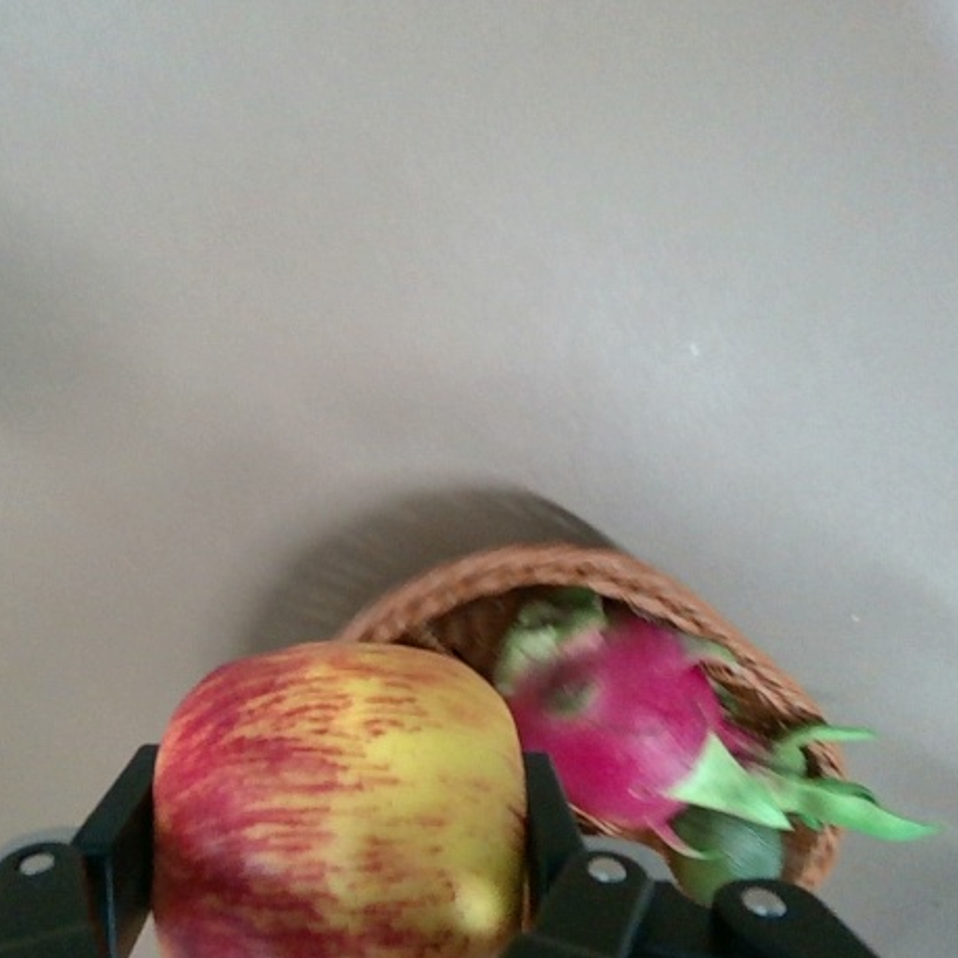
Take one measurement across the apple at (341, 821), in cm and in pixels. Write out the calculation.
True size ≈ 5.7 cm
Edge pixels: (155, 821), (522, 821)
Apparent size = 522 − 155 = 367 px
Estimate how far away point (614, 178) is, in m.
0.38
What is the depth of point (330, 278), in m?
0.38
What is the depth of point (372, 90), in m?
0.35
